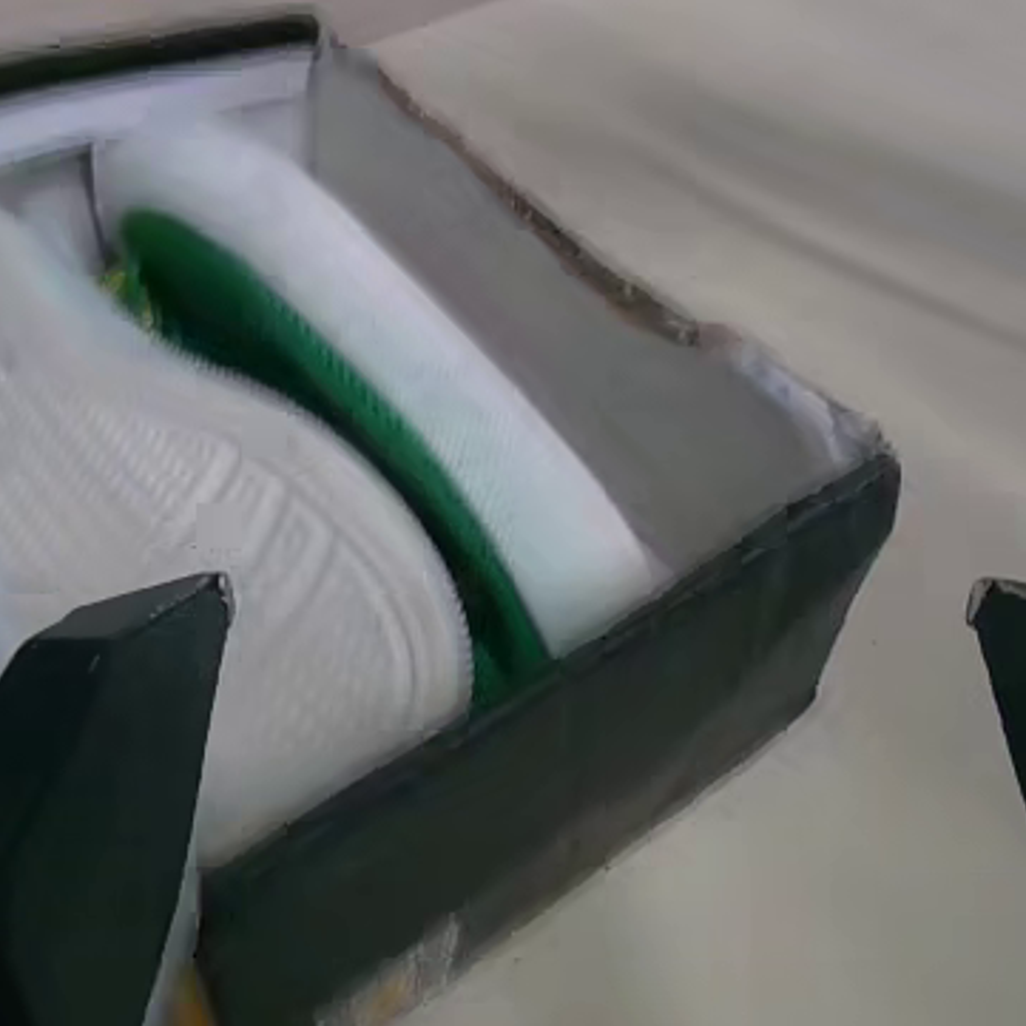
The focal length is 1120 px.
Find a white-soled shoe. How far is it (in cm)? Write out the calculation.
Position in the image: (112, 464)
Endpoints: (13, 593), (268, 393)
Span in pixels = sqrt((268 - 13)^2 + (593 - 393)^2) = 324 px
Physical span: about 5.2 cm
Distance = focal length * physical span / span in pixels = 1120 * 5.2 / 324 = 18.0 cm
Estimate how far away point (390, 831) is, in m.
0.130
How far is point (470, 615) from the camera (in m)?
0.181
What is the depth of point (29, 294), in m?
0.202
